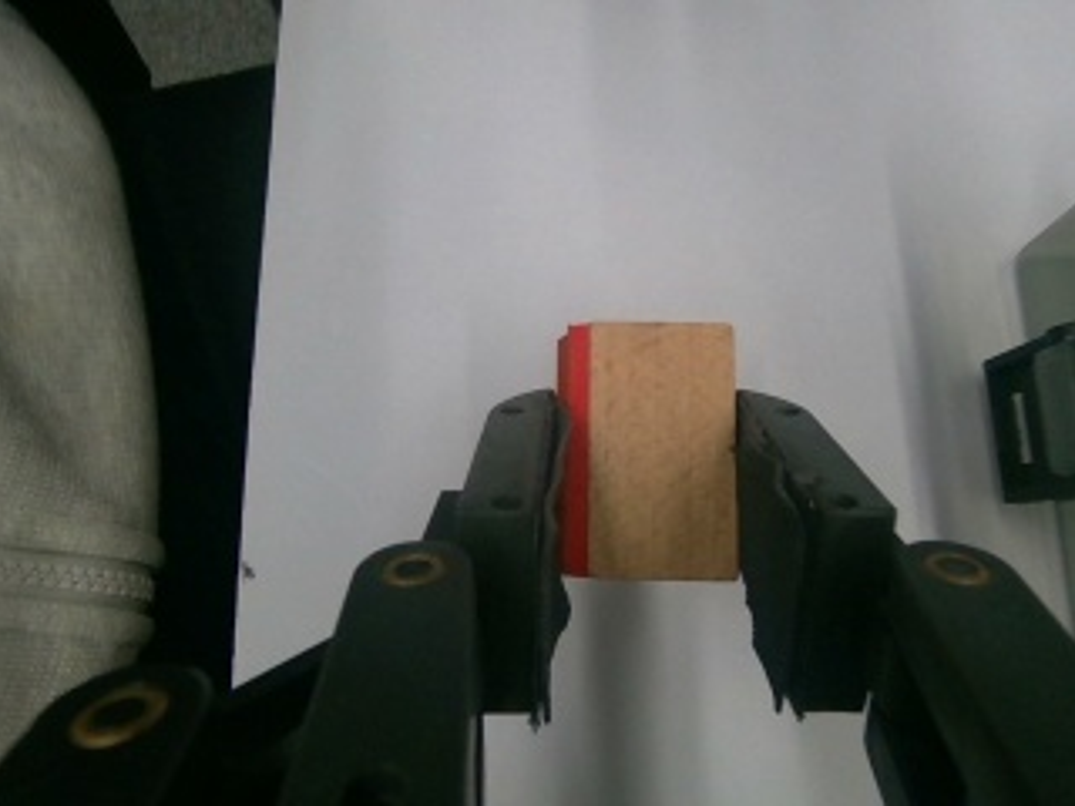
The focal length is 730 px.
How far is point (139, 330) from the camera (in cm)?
21.0
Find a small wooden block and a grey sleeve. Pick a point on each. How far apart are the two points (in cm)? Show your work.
Small wooden block: pixel (653, 444), depth: about 8.4 cm
Grey sleeve: pixel (8, 337), depth: about 18.5 cm
Offset across the image: about 15.6 cm
Depth offset = 18.5 - 8.4 = 10.1 cm
Straight-line distance = sqrt(offset across the image^2 + depth offset^2) = sqrt(15.6^2 + 10.1^2) = 18.6 cm
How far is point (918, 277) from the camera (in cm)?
14.4
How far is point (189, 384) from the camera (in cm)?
22.6
